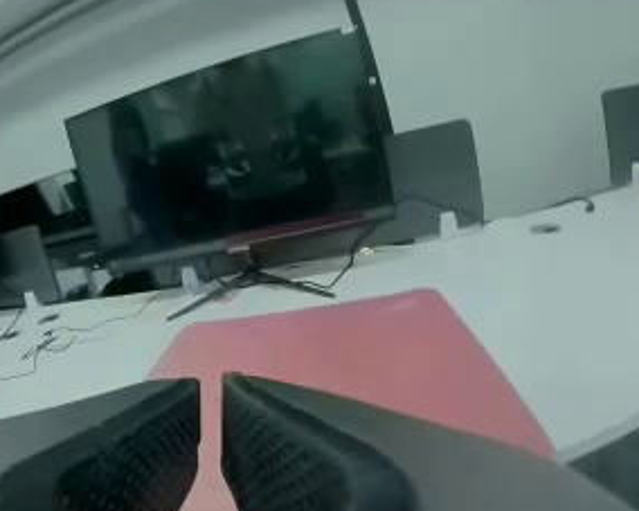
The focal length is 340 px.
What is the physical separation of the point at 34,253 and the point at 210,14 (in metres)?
0.963

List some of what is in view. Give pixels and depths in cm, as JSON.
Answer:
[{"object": "mat", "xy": [390, 341], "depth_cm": 48.7}]

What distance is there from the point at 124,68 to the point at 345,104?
0.845m

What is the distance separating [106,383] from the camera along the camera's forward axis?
455mm

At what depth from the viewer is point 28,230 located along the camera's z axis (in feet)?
2.489

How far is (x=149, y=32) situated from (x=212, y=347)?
1049 millimetres

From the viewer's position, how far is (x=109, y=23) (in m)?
0.878

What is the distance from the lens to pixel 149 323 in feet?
2.165

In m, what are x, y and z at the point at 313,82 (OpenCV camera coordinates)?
(0.004, -0.316, 0.597)

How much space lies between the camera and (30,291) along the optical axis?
0.821 meters

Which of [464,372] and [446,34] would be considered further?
[446,34]

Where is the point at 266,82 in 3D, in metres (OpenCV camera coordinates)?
(-0.084, -0.322, 0.589)

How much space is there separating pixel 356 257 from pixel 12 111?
1.407 m

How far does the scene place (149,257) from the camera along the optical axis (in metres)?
0.678

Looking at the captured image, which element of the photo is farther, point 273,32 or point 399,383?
point 273,32

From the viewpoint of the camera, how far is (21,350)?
0.565 m

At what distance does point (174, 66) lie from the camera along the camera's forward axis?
0.946 meters

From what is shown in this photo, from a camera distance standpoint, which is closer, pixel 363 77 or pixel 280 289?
pixel 363 77
